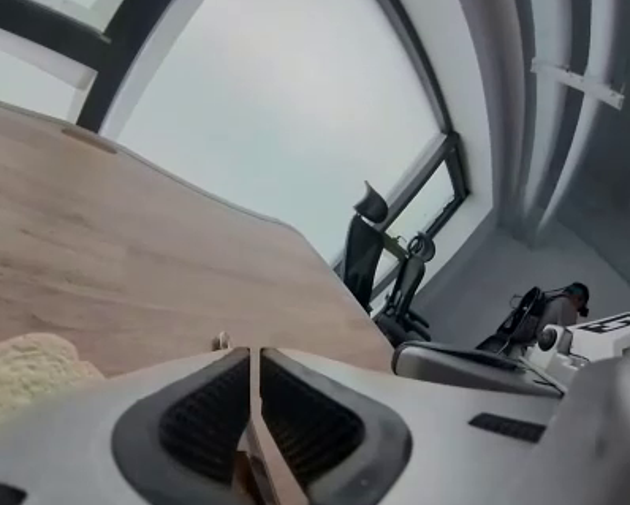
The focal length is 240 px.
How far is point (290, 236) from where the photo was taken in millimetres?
711

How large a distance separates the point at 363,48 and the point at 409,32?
24.8cm

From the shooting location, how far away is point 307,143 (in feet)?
3.377

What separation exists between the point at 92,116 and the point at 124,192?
46.5cm

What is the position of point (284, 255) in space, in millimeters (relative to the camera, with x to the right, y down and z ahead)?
(-71, 8, 559)

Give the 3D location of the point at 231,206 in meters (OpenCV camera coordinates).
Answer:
(-0.204, -0.115, 0.561)

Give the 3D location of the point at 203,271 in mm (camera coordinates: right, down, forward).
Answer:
(-147, 28, 295)

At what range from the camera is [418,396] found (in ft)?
0.214

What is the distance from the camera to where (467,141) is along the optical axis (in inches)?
56.77

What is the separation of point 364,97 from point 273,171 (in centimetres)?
57.2

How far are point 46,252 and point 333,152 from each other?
117.9 centimetres

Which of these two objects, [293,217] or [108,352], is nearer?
[108,352]

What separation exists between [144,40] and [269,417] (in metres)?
0.816

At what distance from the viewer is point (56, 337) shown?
92 millimetres

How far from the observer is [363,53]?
2.840 ft

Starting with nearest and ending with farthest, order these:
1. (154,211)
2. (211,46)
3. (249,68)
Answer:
(154,211)
(211,46)
(249,68)

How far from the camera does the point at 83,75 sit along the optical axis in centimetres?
36.0

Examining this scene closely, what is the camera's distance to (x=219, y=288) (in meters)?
0.295

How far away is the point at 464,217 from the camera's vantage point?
2188mm

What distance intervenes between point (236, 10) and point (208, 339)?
3.085 feet

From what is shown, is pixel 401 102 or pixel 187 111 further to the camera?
pixel 401 102

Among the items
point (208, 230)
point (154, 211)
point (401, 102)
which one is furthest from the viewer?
point (401, 102)

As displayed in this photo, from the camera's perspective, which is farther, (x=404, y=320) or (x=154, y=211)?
(x=404, y=320)
